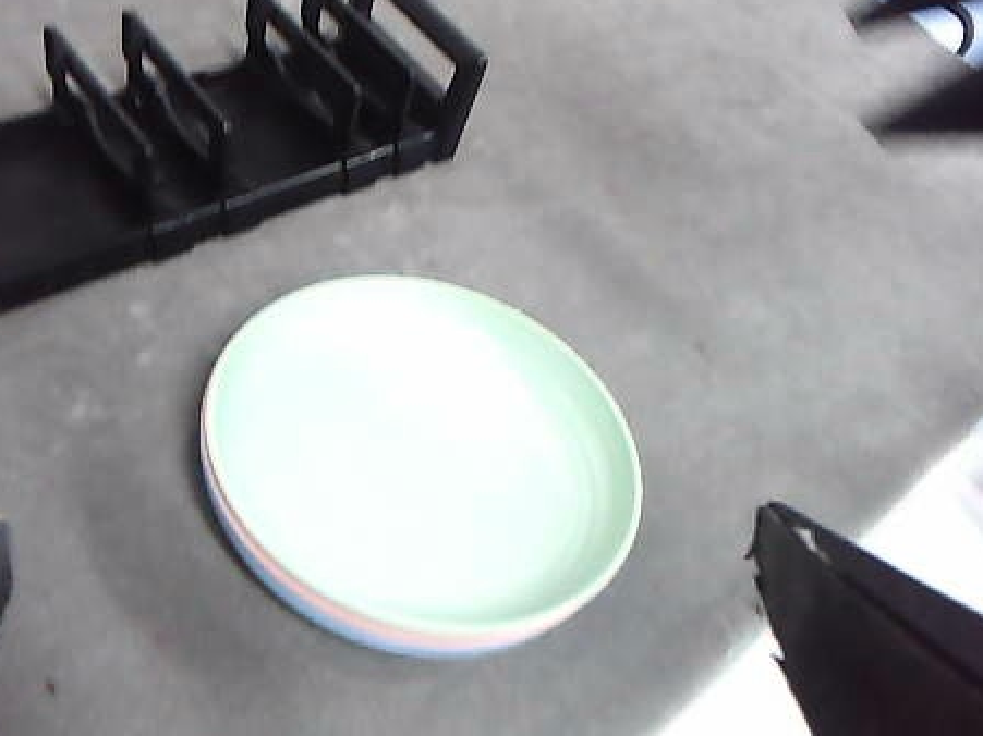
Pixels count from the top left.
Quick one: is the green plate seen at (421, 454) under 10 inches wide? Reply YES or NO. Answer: YES
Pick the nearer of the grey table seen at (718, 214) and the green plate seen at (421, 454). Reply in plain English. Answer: Of the grey table seen at (718, 214) and the green plate seen at (421, 454), the shallower in depth is the green plate.
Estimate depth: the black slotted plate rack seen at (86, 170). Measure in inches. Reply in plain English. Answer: The range from the camera to the black slotted plate rack seen at (86, 170) is 21.8 inches.
